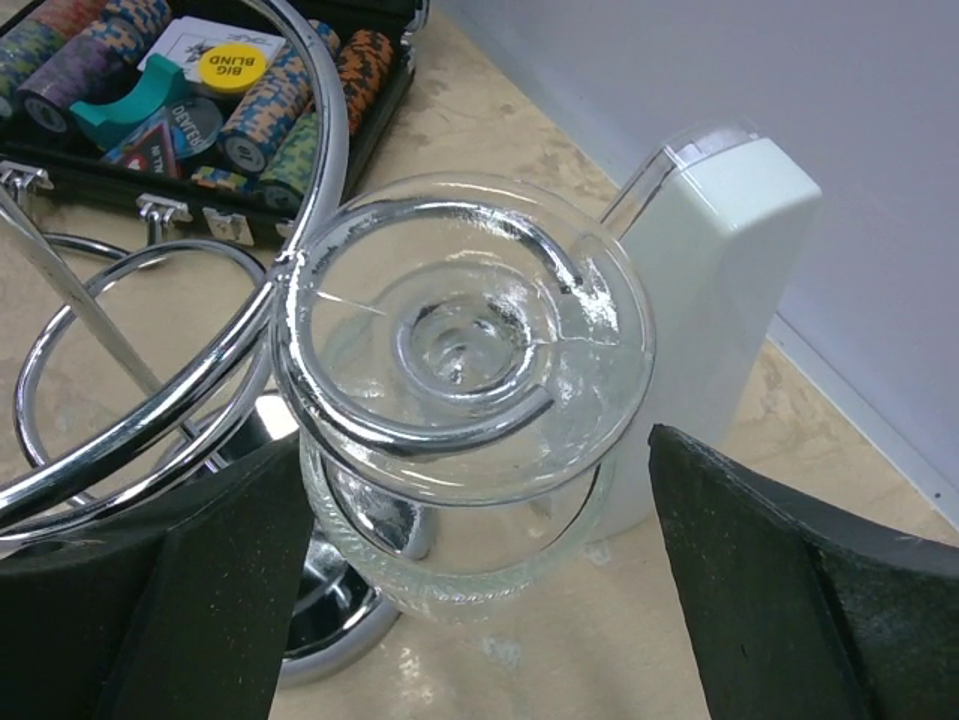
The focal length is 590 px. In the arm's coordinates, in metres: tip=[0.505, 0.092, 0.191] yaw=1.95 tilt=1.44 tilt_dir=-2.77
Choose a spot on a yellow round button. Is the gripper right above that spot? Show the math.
Yellow round button: pixel (234, 66)
Where the gripper would land: (485, 440)
Gap right in the image ~ -0.181 m
Gap up in the image ~ 0.357 m
Image right, in the arm's axes = (cos(yaw), sin(yaw)) = (cos(1.95), sin(1.95)) = (-0.370, 0.929)
Image up, in the arm's axes = (-sin(yaw), cos(yaw)) = (-0.929, -0.370)
Move = gap right * image right + gap up * image up = -0.181 * (-0.370, 0.929) + 0.357 * (-0.929, -0.370) = (-0.265, -0.300) m
New position = tip + move = (0.505, 0.092) + (-0.265, -0.300) = (0.240, -0.208) m
Length of the move = sqrt((-0.265)**2 + (-0.300)**2) = 0.400 m
Lined up (within 0.02 m)? 0.400 >= 0.02, so no
